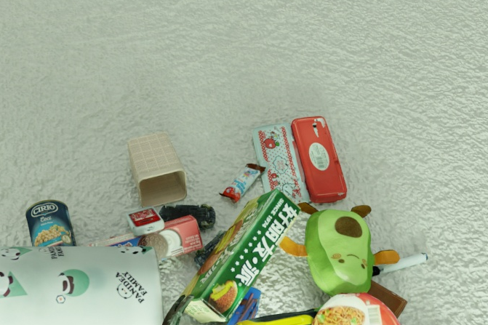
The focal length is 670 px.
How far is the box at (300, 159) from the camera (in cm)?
130.8
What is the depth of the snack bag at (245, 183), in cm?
128.1
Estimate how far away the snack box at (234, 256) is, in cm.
112.5
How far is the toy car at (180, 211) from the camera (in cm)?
123.3
